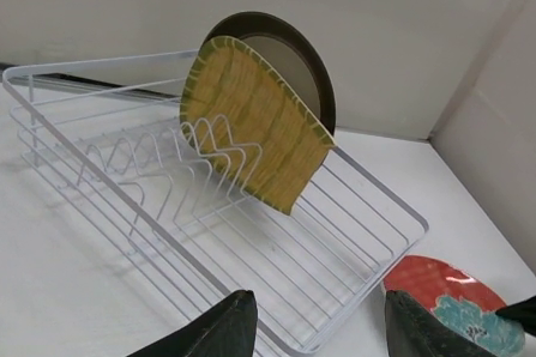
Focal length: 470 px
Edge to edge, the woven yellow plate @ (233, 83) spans 7.9 inches.
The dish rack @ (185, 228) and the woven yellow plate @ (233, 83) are 7.2 inches apart.
